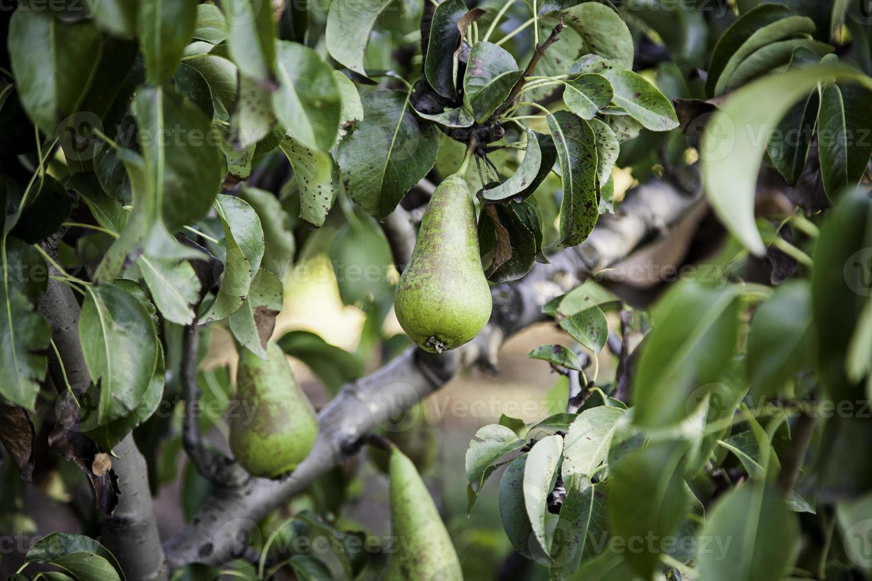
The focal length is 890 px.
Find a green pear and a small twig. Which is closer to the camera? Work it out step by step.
Green pear: pixel (445, 274), depth ≈ 50.6 cm
Small twig: pixel (193, 423), depth ≈ 73.2 cm
Depths: 50.6 < 73.2
Answer: green pear
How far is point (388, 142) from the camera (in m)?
0.556
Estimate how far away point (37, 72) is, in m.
0.406
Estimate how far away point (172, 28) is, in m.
0.385
